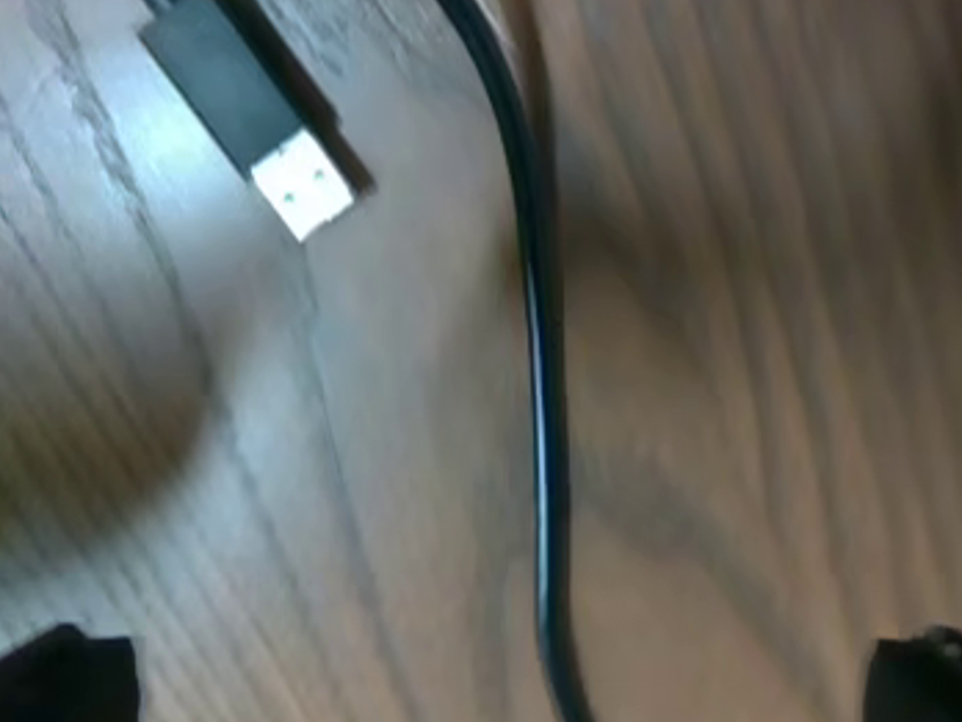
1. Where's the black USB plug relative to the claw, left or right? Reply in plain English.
Going by the photo, left.
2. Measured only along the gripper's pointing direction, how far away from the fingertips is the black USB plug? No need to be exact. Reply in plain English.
3 inches ahead.
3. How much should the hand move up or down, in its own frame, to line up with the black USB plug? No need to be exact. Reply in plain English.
Looks like 2 inches up.
